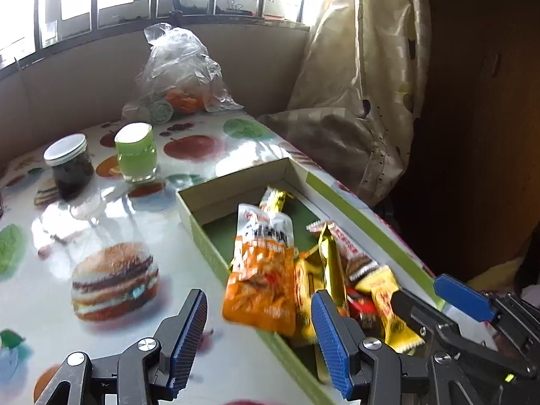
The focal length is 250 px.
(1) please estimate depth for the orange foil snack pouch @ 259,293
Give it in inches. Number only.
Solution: 6.6
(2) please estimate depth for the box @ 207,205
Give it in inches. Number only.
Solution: 10.7
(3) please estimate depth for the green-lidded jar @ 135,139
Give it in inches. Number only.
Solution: 10.5
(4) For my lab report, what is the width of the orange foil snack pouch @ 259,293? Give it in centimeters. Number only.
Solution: 4.8
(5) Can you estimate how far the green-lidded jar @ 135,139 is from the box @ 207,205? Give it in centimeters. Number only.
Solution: 12.7
